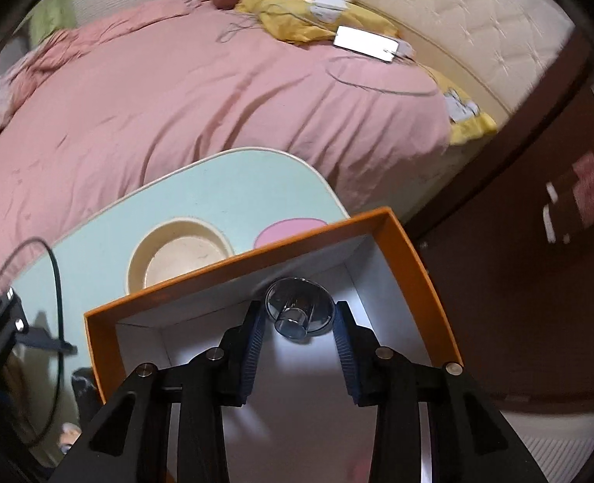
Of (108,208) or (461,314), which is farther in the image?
(461,314)

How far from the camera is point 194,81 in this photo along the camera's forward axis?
13.16 inches

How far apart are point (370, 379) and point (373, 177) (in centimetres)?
35.7

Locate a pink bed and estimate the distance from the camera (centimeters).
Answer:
(182,97), 30.9 centimeters

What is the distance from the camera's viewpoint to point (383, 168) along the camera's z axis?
0.362 meters

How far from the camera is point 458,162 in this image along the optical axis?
1.563 ft

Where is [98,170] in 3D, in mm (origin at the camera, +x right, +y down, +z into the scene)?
(-285, -105, 244)

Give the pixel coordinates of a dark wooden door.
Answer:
(530, 260)

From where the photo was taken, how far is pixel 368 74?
37.7cm

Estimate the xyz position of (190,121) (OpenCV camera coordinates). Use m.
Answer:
(-0.147, -0.168, 0.279)

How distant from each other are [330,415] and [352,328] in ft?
0.213

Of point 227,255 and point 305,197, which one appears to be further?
point 305,197

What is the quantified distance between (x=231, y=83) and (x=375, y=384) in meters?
0.438

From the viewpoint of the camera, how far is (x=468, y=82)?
355mm

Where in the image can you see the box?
(414, 256)

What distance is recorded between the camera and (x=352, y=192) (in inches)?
14.93

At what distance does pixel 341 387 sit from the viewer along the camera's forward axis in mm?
115

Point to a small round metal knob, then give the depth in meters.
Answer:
[299,308], 0.110 meters

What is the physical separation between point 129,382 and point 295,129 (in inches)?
12.43

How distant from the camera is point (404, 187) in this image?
0.494 meters
